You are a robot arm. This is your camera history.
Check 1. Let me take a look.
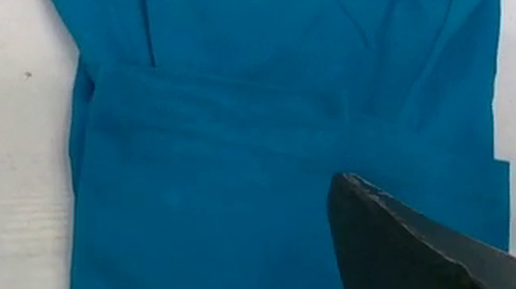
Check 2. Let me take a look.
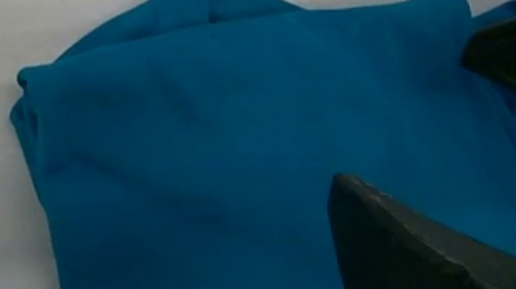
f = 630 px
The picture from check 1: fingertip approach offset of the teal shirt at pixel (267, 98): 11.3 cm.
